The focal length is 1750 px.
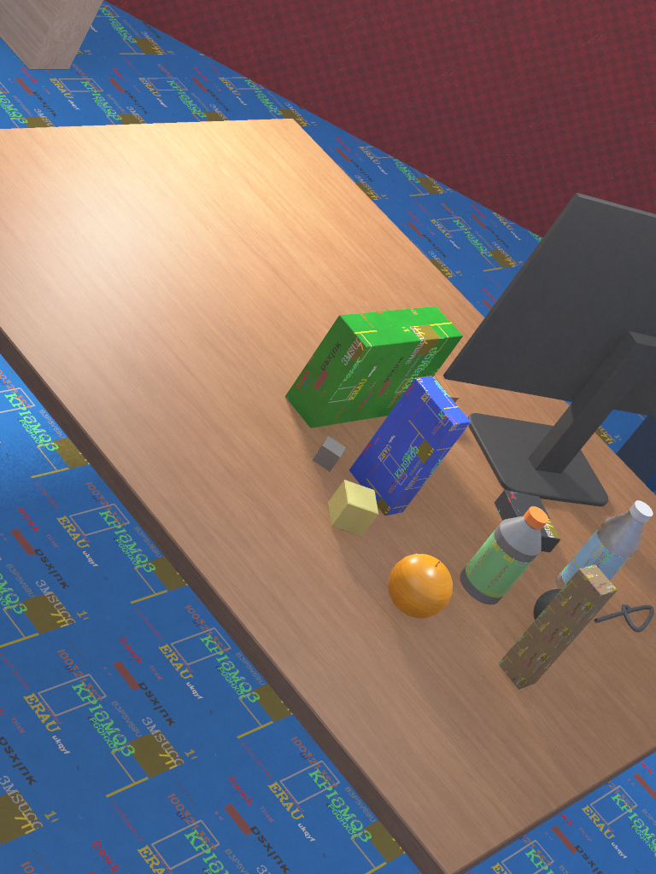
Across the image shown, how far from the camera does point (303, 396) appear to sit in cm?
248.1

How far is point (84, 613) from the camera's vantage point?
10.257ft

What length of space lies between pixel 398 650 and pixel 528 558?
0.24 m

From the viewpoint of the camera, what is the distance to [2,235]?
244.1 centimetres

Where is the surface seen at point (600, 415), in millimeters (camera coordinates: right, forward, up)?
(411, 2644, 33)

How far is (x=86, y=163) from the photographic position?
2.70m

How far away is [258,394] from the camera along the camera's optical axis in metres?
2.48

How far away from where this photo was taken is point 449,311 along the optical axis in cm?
294.4

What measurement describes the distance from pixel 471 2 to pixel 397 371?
263.9cm

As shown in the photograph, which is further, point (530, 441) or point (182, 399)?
point (530, 441)

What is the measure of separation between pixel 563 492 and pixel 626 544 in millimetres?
268

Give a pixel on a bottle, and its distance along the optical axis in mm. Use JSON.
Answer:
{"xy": [610, 544], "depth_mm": 2434}

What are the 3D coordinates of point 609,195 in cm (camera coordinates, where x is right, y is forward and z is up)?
(83.4, 519.6, 71.5)

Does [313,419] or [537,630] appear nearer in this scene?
[537,630]

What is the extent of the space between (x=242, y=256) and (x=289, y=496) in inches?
21.26

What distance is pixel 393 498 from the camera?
7.877 ft

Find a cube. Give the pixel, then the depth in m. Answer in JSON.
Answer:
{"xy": [353, 508], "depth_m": 2.316}

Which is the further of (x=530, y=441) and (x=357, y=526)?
(x=530, y=441)

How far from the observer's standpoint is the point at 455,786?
2.08 meters
